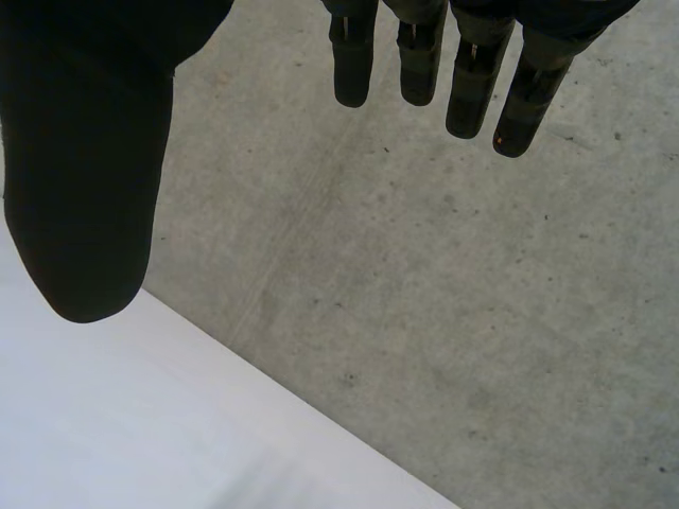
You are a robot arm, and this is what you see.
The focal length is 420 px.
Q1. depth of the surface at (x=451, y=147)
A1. roughly 66 cm

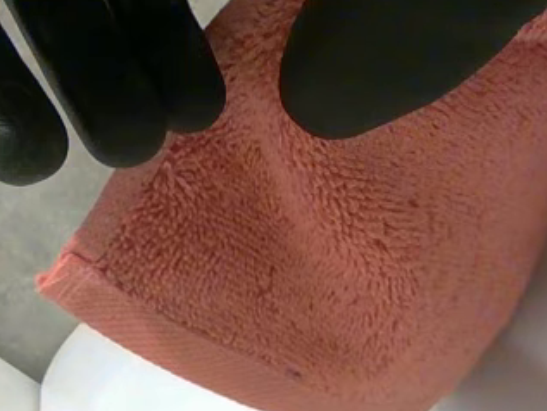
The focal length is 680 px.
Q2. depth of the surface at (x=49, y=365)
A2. roughly 69 cm

